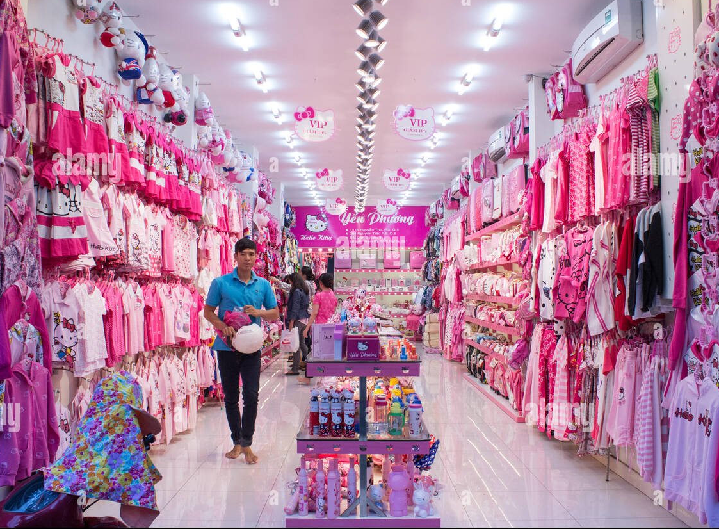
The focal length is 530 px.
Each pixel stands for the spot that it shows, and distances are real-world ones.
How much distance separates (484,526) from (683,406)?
1.28m

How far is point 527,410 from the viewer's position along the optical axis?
203 inches

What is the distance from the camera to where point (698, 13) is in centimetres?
309

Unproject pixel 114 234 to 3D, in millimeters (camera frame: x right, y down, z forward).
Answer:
(-1780, -215, 3896)

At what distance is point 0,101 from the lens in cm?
274

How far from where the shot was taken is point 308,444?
2.91m

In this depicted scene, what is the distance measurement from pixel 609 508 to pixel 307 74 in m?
5.14

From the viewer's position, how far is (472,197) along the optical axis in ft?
28.3

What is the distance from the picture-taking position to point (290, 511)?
2912 millimetres

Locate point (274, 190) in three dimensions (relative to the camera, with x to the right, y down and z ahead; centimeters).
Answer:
(-191, -167, 1205)

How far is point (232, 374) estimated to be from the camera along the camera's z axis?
4137 millimetres

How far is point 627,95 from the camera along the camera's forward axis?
367 cm

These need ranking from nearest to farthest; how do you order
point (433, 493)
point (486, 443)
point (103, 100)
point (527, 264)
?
point (433, 493) < point (103, 100) < point (486, 443) < point (527, 264)

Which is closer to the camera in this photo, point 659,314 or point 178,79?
point 659,314

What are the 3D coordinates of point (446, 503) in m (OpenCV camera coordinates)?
(0.56, 1.52, 3.33)

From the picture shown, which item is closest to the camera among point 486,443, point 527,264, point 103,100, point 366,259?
point 103,100

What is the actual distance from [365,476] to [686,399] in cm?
179

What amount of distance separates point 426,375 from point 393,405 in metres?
5.71

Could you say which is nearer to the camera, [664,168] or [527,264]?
[664,168]

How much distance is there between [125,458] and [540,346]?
167 inches

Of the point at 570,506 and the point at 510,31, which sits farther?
the point at 510,31

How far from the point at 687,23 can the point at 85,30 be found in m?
4.13

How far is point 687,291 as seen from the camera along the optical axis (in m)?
2.94
